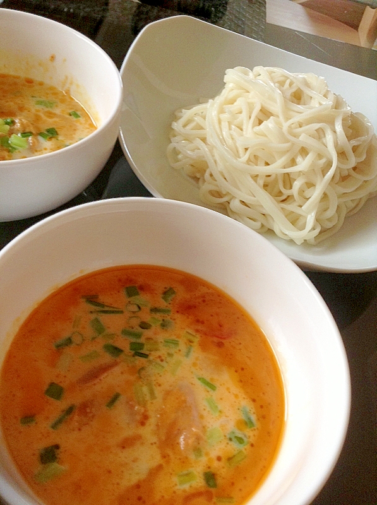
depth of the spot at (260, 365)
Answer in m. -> about 0.336m
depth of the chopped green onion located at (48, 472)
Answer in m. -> about 0.282m
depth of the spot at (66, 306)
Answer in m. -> about 0.339m
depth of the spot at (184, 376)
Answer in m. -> about 0.323m
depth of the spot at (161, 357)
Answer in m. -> about 0.328m
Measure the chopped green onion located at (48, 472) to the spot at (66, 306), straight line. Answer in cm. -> about 8.4cm
